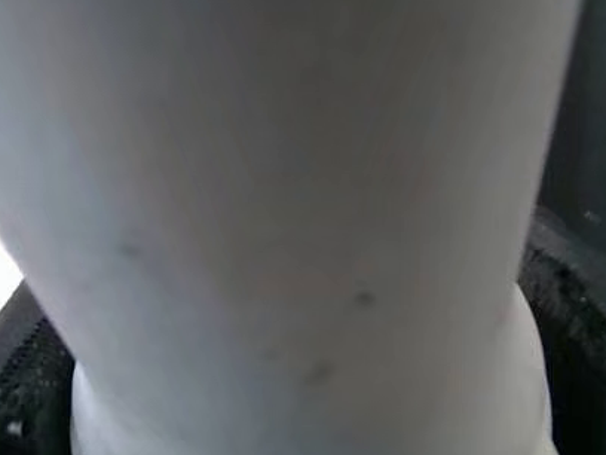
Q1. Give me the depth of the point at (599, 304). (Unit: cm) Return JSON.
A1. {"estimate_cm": 6.6}

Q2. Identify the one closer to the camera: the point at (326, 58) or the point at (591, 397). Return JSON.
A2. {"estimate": "point at (326, 58)"}

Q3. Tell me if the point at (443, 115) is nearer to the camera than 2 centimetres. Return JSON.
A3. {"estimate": false}

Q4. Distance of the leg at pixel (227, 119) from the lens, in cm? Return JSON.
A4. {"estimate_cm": 4.2}

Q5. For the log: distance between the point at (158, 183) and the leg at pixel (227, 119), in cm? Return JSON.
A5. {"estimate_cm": 0.8}

